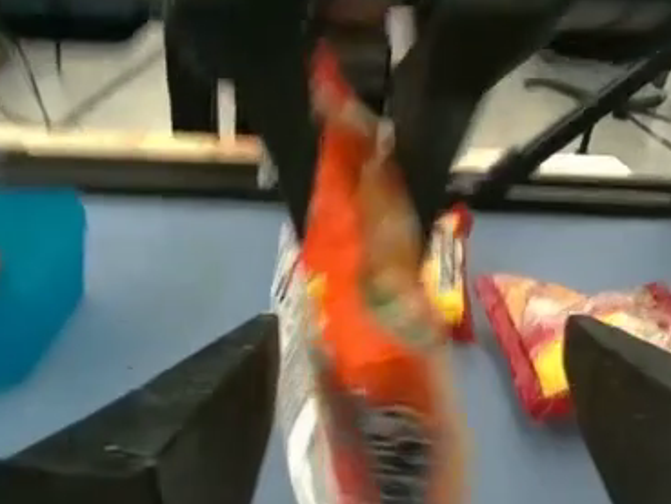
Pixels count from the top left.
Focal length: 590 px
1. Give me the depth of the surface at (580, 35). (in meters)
Around 0.141 meters.
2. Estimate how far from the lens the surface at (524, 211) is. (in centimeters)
Looks like 56.9 centimeters.
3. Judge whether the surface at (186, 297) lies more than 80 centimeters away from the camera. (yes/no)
no
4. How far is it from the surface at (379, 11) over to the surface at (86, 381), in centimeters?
Roughly 28.4 centimeters in a straight line.
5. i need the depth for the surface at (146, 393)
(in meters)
It's 0.076 meters away.
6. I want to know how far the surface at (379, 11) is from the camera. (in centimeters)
Approximately 14.6 centimeters.
